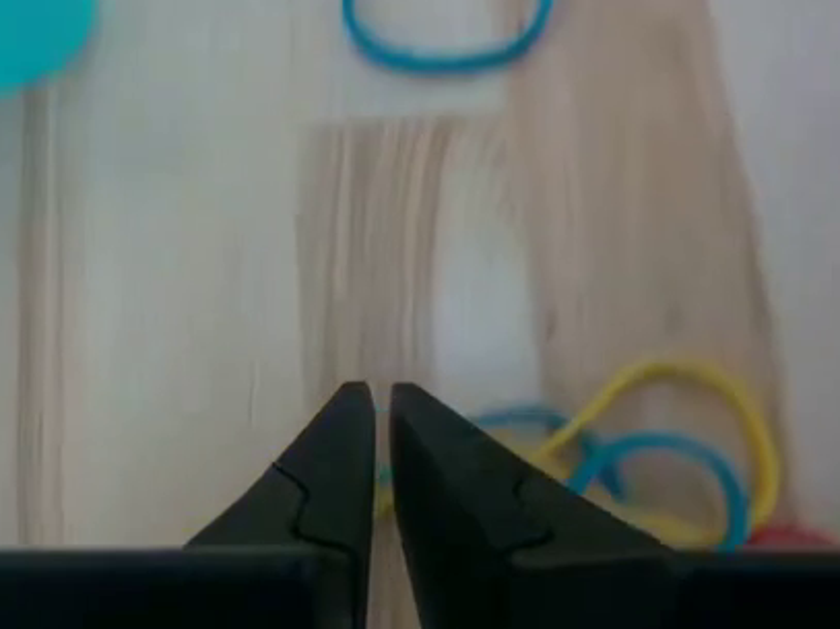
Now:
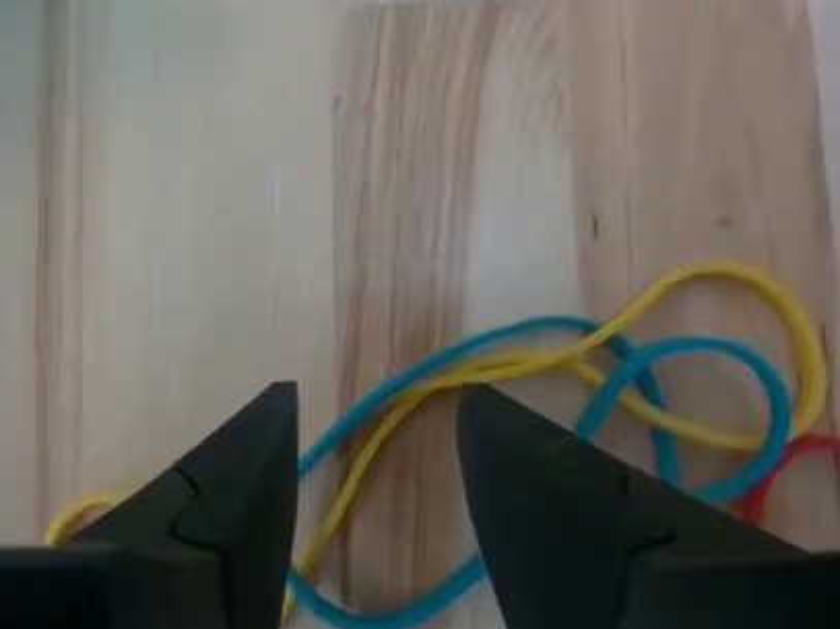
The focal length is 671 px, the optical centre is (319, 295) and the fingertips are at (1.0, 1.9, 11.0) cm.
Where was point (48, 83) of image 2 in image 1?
[30, 205]
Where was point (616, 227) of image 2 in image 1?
[570, 328]
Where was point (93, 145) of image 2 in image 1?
[73, 258]
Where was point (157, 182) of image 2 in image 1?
[134, 290]
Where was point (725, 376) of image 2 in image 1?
[683, 471]
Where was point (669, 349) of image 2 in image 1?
[631, 446]
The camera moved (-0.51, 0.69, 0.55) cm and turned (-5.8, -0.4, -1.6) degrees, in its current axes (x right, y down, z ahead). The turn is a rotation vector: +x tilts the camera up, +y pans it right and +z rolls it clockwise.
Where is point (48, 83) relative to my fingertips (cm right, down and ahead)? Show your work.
In image 1: (30, 205)
Lens distortion: small
With the camera's turn undone = (30, 205) rotated by (5.8, 0.4, 1.6) degrees = (34, 127)
Disparity in y = 127 - 83 = 44 px
Pixels from centre = 127 - 295 = -168 px
Depth = (focal length * move down - pixels from centre * move ahead) / disparity = (671 * 0.69 - (-168) * 0.55) / 44 = (462.99 - (-92.4)) / 44 = 555.39 / 44 = 12.6 cm
Right of the camera = (x - centre x) * depth / focal length = (48 - 319) * 12.6 / 671 = -5.1 cm
Down from the camera = (y - centre y) * depth / focal length = (83 - 295) * 12.6 / 671 = -4.0 cm
From the fingertips = (right, down, depth) - fingertips = (-5.1, -4.0, 12.6) - (1.0, 1.9, 11.0) = (-6.1, -5.9, 1.6) cm
If I closed now, would that point be between the fingertips? no
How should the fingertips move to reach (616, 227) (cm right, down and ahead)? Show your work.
In image 1: (570, 328)
Lens distortion: small
With the camera's turn undone = (570, 328) rotated by (5.8, 0.4, 1.6) degrees = (575, 267)
Disparity in x = 575 - 616 = -41 px
Pixels from centre = 575 - 319 = 256 px
Depth = (focal length * move right - pixels from centre * move ahead) / disparity = (671 * (-0.51) - 256 * 0.55) / (-41) = (-342.21 - 140.8) / (-41) = -483.01 / (-41) = 11.8 cm
Right of the camera = (x - centre x) * depth / focal length = (616 - 319) * 11.8 / 671 = 5.2 cm
Down from the camera = (y - centre y) * depth / focal length = (227 - 295) * 11.8 / 671 = -1.2 cm
From the fingertips = (right, down, depth) - fingertips = (5.2, -1.2, 11.8) - (1.0, 1.9, 11.0) = (4.2, -3.1, 0.8) cm
If I closed now, would that point be between the fingertips? no
